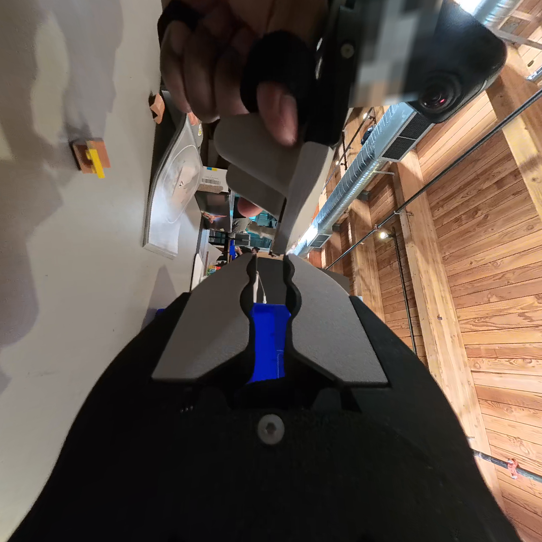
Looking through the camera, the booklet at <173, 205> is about 312 millimeters away.
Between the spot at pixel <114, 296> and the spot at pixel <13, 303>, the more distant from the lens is the spot at pixel <114, 296>.
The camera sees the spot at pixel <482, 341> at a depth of 2289 millimeters.
